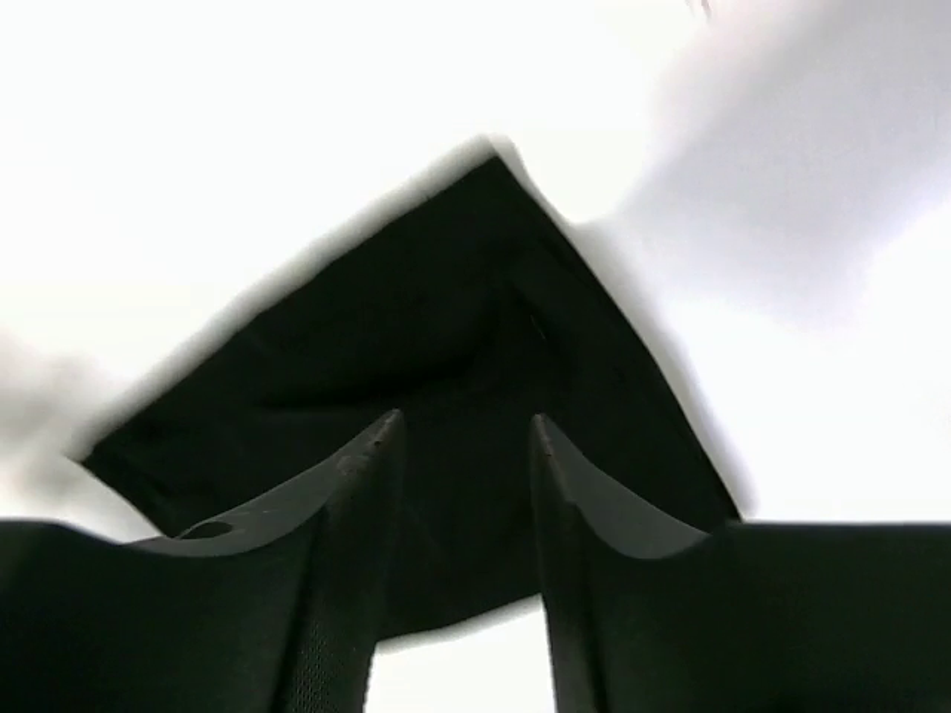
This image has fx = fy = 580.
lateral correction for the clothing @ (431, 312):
left
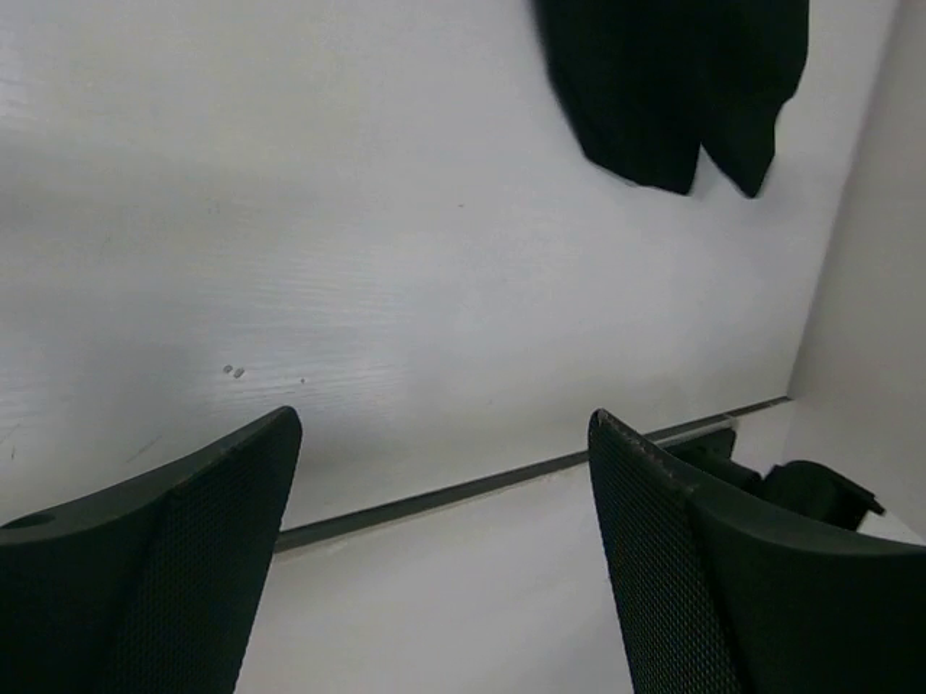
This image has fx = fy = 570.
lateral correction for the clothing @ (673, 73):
right
